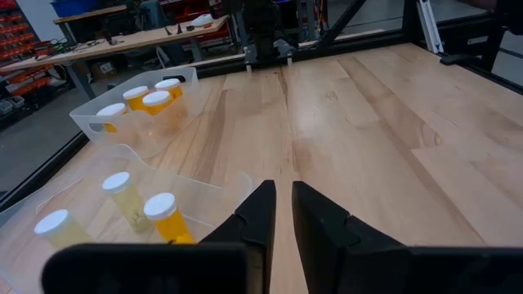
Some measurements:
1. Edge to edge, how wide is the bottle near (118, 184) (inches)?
About 0.9 in
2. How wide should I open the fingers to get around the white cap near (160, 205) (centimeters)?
About 2.5 cm
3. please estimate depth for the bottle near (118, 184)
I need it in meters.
About 0.257 m
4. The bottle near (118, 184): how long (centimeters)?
About 6.8 cm
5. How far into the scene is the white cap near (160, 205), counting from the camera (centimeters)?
About 22.0 cm
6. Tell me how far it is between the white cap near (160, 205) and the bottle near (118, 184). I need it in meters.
About 0.067 m
